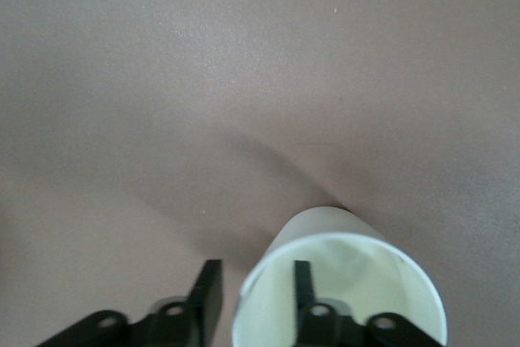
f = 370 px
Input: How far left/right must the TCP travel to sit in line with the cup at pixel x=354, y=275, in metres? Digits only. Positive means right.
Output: 0.054
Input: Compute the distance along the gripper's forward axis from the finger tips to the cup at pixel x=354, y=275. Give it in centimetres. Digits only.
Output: 5.1
